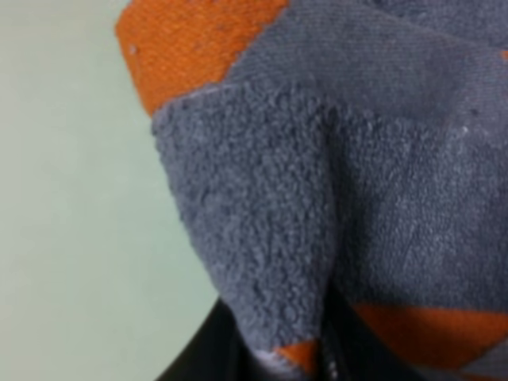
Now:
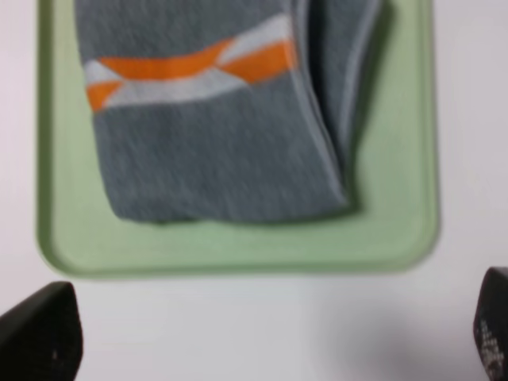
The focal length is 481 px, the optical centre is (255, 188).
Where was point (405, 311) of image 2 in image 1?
out of view
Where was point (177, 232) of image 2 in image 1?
out of view
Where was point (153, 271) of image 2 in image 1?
out of view
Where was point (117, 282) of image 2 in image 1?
out of view
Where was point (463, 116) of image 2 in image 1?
out of view
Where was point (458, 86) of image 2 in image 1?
out of view
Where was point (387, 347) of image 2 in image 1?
out of view
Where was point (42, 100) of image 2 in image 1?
out of view
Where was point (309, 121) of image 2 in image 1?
out of view
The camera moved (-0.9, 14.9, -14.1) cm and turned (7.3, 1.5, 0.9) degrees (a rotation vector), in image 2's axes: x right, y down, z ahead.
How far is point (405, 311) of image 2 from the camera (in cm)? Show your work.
Same point in image 1: out of view, so can't triangulate
Depth by eye ≈ 32.2 cm
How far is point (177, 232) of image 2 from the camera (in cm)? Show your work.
Same point in image 1: out of view, so can't triangulate
Depth by eye ≈ 34.4 cm
